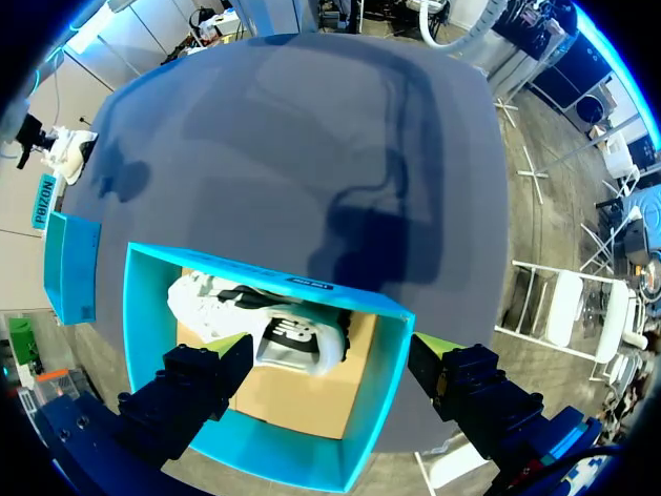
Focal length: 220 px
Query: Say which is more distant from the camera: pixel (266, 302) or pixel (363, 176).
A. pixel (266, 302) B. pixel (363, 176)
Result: B.
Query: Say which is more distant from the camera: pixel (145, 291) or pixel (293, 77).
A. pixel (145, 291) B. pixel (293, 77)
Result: B.
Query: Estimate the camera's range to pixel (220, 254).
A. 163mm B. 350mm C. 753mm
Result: B.
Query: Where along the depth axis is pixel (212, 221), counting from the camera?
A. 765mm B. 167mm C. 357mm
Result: C.
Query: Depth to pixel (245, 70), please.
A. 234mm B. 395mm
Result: B.
